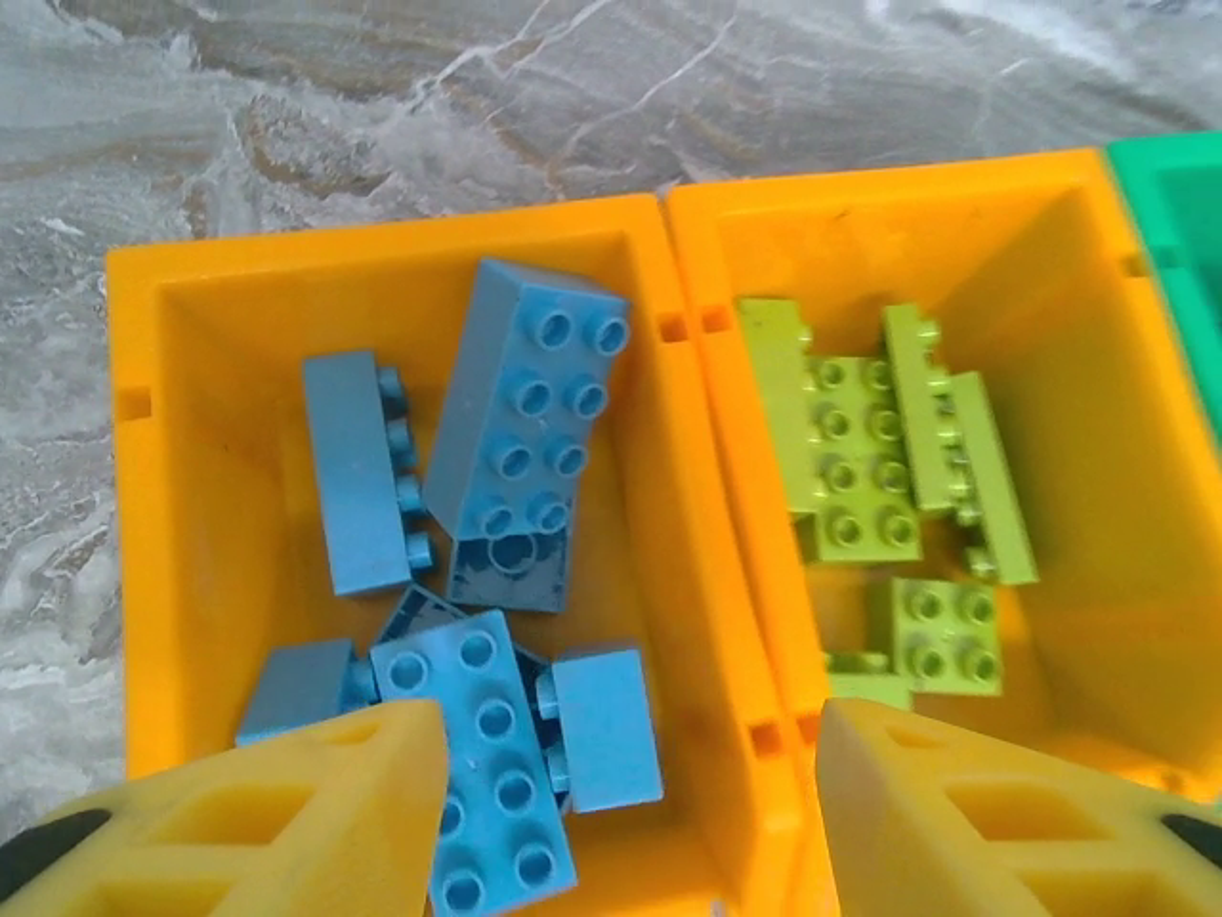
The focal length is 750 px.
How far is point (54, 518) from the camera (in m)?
0.213
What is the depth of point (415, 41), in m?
0.268
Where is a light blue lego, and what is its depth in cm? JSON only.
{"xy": [545, 335], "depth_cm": 16.3}
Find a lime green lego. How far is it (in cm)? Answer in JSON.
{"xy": [936, 625], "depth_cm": 21.4}
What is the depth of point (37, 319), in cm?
22.6
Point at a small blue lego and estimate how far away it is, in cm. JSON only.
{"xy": [312, 682], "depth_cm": 16.3}
